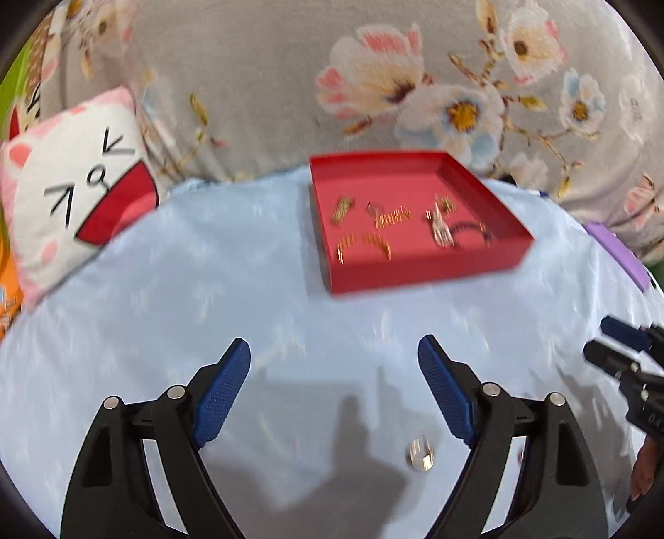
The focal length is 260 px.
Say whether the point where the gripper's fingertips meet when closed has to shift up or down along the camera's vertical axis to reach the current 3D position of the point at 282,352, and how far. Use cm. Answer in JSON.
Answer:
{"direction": "down", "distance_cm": 3.2}

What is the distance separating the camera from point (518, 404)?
0.061 meters

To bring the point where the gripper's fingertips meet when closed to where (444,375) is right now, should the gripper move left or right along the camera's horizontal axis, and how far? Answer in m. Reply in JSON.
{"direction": "right", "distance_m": 0.042}

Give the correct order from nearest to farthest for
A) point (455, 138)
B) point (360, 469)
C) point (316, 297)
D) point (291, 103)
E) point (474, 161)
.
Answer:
1. point (360, 469)
2. point (316, 297)
3. point (291, 103)
4. point (455, 138)
5. point (474, 161)

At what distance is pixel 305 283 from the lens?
0.257m

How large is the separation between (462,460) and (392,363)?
97mm

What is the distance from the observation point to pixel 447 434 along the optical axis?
13.7 centimetres

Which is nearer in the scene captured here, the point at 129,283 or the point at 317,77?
the point at 129,283

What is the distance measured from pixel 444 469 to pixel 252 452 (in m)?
0.127

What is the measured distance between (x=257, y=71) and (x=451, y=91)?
1.074 feet

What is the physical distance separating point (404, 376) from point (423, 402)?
0.026m

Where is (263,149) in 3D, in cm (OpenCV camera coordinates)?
(-12.9, -22.5, 43.1)

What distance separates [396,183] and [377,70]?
199mm

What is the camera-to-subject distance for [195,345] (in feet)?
0.631

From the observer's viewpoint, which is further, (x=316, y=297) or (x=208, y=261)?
(x=208, y=261)

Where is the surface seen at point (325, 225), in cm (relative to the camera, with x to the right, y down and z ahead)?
(-0.8, -5.5, 32.3)

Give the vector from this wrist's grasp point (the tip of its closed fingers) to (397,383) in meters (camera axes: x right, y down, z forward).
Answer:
(0.049, 0.051, 0.042)

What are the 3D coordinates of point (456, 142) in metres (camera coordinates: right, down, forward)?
(0.237, -0.243, 0.403)

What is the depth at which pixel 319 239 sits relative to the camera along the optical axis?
30.7 cm

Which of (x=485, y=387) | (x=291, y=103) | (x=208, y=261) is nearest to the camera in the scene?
(x=485, y=387)

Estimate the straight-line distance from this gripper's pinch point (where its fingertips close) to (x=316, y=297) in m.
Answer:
0.114

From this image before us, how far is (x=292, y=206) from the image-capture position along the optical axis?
0.363 meters

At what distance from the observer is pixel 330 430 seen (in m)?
0.146

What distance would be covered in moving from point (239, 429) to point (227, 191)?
379mm

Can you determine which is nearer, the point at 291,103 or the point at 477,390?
the point at 477,390

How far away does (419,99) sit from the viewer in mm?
349

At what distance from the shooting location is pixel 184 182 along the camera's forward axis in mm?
458
